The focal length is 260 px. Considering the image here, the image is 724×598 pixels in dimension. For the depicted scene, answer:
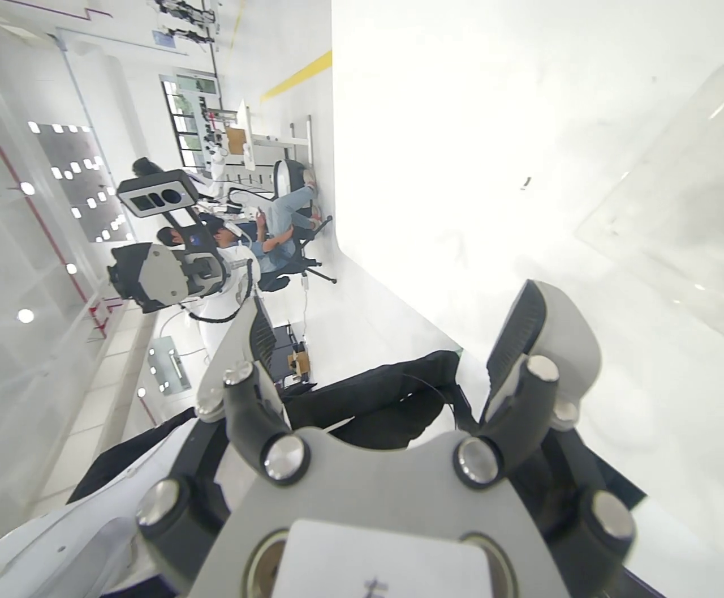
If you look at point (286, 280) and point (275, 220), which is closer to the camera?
point (275, 220)

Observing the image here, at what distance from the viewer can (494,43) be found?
0.233m

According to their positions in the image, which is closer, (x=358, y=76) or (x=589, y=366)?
(x=589, y=366)

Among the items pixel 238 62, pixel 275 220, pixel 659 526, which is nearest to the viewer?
pixel 659 526

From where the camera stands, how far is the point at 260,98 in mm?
4009

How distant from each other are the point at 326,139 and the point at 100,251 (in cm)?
596.3

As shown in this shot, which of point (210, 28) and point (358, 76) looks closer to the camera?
point (358, 76)

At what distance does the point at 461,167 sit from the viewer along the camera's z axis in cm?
28.9

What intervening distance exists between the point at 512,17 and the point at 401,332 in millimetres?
1666

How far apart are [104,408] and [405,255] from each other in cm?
680.8

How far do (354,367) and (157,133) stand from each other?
6.175 m

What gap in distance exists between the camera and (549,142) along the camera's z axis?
0.209 metres

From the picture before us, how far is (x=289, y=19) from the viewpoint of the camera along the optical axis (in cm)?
250.6

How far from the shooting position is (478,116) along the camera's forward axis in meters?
0.259

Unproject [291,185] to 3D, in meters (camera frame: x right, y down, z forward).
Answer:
(-0.969, -0.991, 2.643)

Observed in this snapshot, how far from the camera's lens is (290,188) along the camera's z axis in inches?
104.47

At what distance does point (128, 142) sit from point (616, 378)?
293.04 inches

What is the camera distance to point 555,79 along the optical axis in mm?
198

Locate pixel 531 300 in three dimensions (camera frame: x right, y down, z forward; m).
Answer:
(0.052, 0.007, 0.087)

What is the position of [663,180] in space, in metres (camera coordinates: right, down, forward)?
(0.177, -0.063, 0.159)

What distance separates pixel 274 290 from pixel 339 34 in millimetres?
2485

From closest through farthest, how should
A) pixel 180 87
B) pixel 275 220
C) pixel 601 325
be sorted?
pixel 601 325 < pixel 275 220 < pixel 180 87

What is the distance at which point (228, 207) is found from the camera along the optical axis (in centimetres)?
273.2
